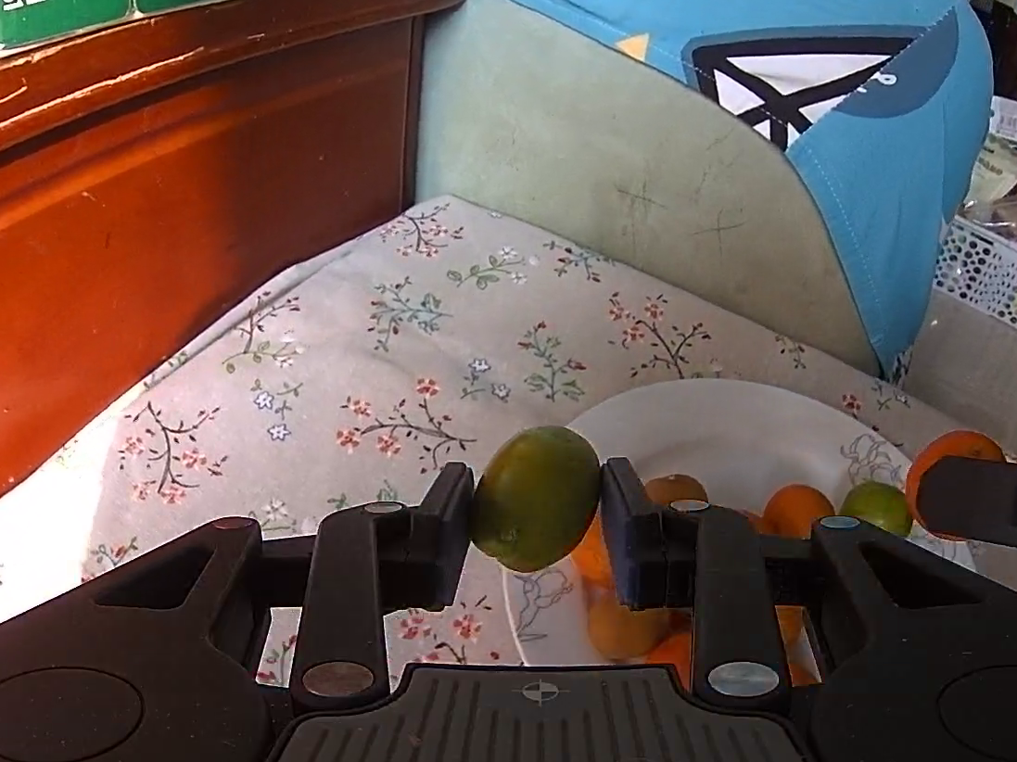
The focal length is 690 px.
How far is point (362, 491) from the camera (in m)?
0.270
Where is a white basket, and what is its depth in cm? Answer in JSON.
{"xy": [1002, 278], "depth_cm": 103.1}
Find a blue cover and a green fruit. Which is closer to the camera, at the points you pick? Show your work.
Blue cover: pixel (811, 31), depth ≈ 29.2 cm
Green fruit: pixel (533, 504), depth ≈ 14.1 cm
Comparison: 14.1 < 29.2
Answer: green fruit
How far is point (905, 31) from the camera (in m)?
0.270
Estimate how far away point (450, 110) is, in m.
0.421
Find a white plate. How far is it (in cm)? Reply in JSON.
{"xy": [744, 438], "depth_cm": 30.6}
